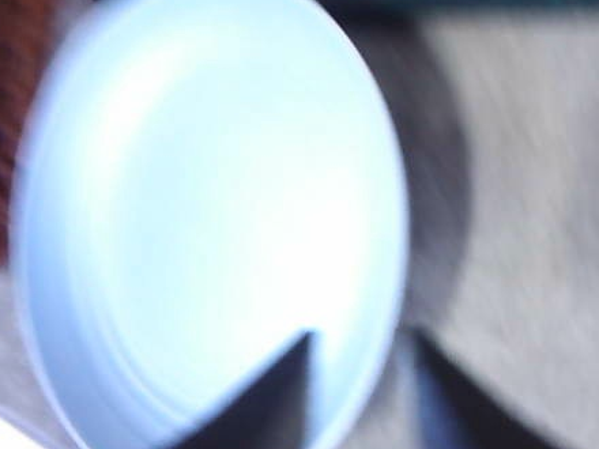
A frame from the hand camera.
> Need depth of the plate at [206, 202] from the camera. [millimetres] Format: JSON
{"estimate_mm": 257}
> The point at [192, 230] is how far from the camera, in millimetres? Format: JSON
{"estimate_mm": 262}
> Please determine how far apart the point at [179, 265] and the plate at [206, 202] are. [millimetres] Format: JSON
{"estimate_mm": 31}
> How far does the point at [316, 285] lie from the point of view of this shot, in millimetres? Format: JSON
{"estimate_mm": 223}
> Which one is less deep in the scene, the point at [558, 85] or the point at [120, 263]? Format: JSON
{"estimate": "point at [558, 85]"}
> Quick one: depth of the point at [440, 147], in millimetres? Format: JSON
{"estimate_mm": 198}
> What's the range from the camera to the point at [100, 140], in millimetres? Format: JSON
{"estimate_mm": 288}
